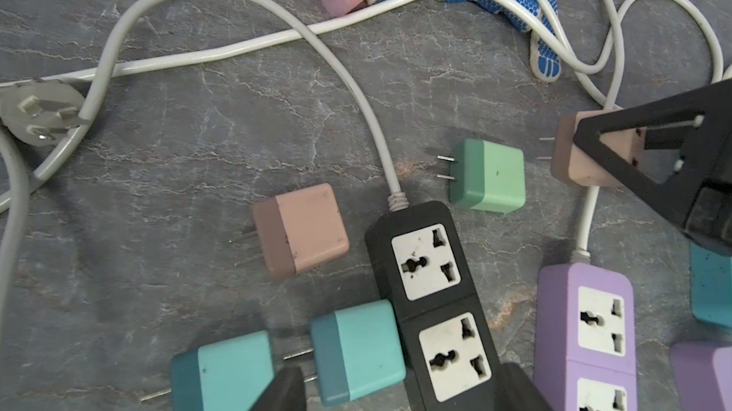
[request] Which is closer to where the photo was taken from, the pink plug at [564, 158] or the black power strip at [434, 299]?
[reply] the black power strip
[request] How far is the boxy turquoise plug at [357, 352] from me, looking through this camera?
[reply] approximately 7.6 inches
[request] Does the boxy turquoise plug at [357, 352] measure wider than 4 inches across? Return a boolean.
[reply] false
